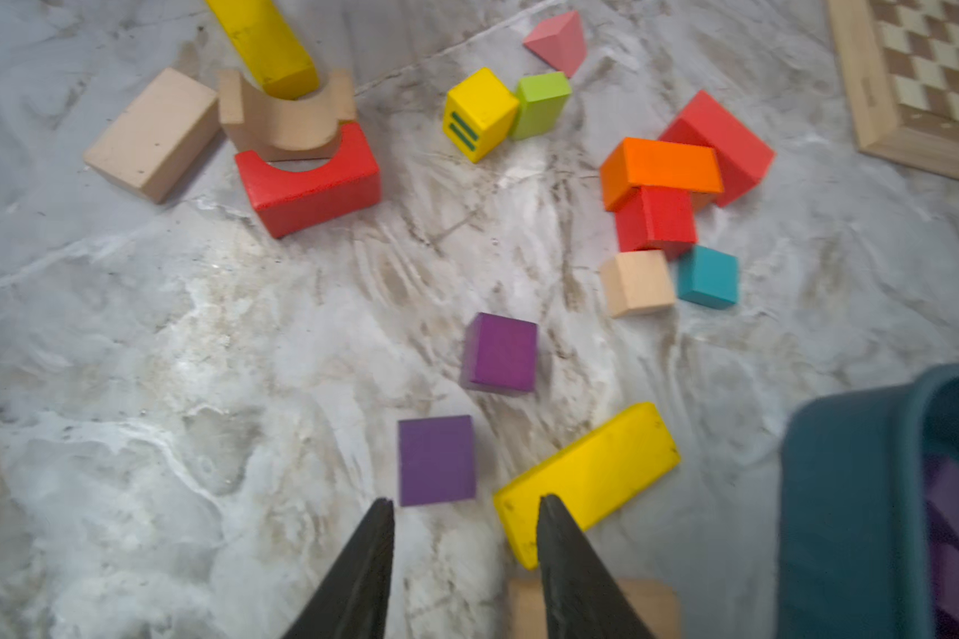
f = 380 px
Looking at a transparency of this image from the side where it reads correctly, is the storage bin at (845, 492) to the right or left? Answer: right
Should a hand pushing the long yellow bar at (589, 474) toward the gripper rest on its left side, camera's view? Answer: no
